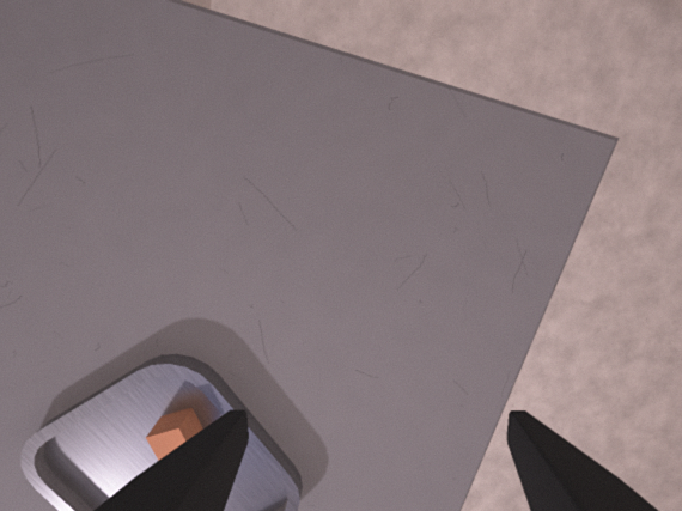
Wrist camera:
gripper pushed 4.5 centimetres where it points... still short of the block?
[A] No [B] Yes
[B]

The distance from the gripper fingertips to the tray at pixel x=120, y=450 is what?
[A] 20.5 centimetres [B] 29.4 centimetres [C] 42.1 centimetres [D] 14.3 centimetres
[A]

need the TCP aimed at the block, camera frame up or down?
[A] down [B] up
[A]

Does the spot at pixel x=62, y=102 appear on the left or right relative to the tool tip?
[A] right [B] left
[B]

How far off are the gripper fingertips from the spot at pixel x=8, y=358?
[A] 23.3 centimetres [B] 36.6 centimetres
[A]

